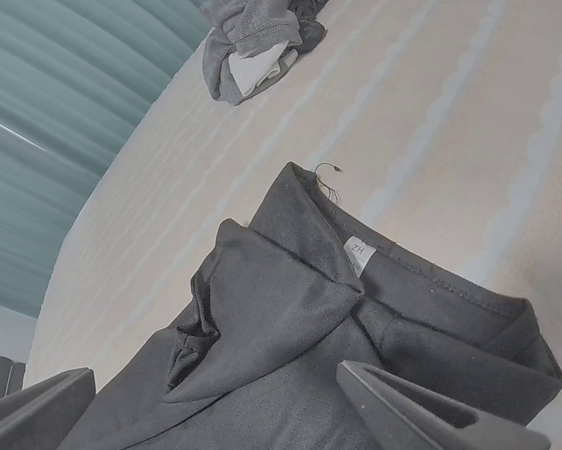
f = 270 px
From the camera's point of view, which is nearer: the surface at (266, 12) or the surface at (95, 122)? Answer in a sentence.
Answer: The surface at (266, 12) is nearer.
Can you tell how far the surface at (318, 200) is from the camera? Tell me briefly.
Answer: 20.9cm or so.
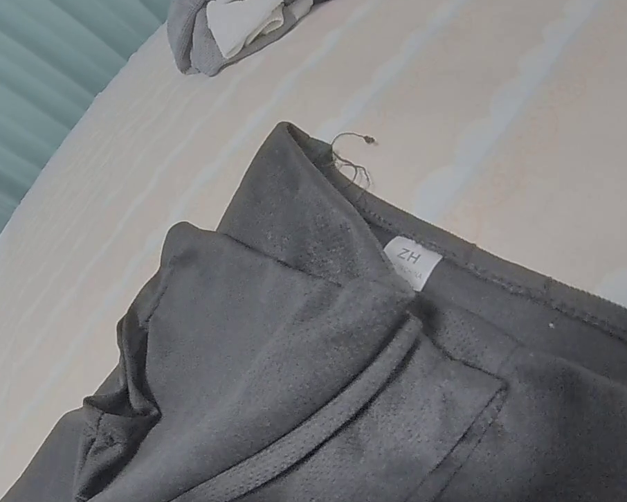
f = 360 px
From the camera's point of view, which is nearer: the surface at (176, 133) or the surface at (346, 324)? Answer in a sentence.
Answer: The surface at (346, 324) is nearer.
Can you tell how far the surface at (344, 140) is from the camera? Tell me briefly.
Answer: 19.1cm or so.
